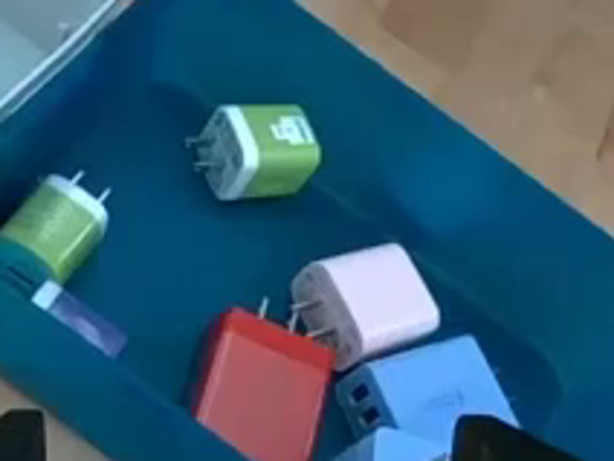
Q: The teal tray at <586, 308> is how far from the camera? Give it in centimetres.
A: 42.5 cm
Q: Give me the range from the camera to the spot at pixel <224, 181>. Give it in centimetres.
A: 39.6 cm
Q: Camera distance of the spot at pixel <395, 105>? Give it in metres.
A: 0.401 m
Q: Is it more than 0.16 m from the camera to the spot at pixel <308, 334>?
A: yep
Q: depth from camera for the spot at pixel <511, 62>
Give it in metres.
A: 0.559 m
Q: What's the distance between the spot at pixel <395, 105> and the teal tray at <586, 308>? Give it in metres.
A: 0.121 m
